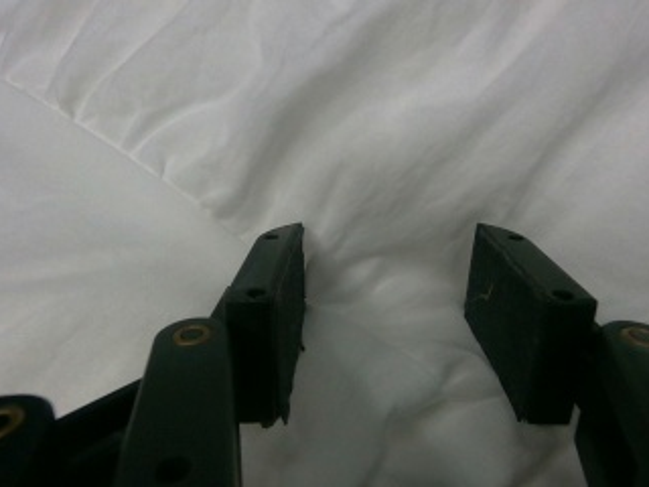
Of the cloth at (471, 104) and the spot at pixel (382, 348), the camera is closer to the spot at pixel (382, 348).
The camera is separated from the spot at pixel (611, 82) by fourteen centimetres.
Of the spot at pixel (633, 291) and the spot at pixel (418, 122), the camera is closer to the spot at pixel (633, 291).
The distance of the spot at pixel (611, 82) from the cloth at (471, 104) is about five centimetres.
